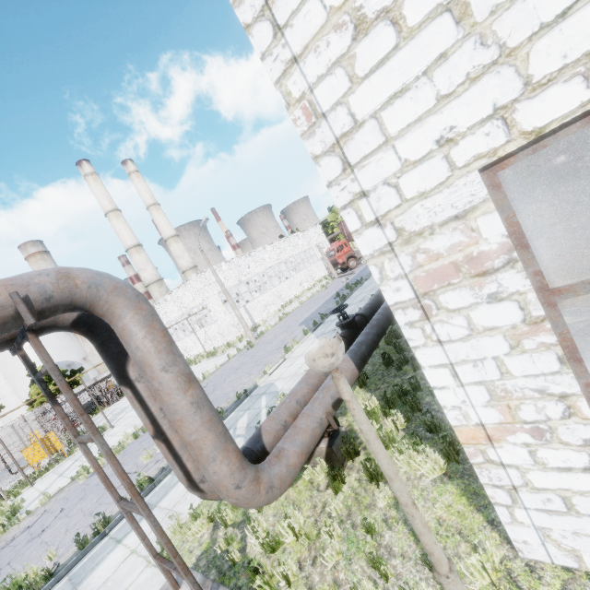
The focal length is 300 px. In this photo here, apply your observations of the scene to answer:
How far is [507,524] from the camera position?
3.14 metres

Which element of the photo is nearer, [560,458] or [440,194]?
[440,194]

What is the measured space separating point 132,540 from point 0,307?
23.8 ft

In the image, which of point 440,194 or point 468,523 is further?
point 468,523

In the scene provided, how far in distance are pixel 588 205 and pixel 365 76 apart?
14665mm

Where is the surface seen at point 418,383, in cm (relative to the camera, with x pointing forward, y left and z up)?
(692, -289, -206)

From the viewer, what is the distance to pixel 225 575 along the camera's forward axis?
4914mm

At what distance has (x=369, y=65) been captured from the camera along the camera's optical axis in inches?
89.5

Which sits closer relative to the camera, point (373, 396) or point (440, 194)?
point (440, 194)

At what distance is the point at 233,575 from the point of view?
15.9ft

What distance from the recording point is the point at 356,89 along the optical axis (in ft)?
7.80

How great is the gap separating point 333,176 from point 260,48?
131 cm

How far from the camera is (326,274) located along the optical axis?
45938 mm

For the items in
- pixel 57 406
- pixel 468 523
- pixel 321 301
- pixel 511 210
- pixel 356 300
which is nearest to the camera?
pixel 511 210

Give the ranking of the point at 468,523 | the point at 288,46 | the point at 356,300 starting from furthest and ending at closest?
the point at 356,300 → the point at 468,523 → the point at 288,46

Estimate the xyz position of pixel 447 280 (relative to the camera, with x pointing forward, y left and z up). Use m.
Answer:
(2.55, -1.32, 0.12)

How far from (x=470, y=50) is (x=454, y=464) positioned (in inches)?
206

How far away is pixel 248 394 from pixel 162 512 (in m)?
5.40

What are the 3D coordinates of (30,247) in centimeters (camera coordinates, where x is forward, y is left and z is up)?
(7550, 6760, 1215)

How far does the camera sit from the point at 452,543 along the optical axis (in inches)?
144

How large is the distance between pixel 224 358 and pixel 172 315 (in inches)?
506

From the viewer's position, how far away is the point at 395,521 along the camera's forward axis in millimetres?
4293

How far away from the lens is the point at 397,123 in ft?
7.59
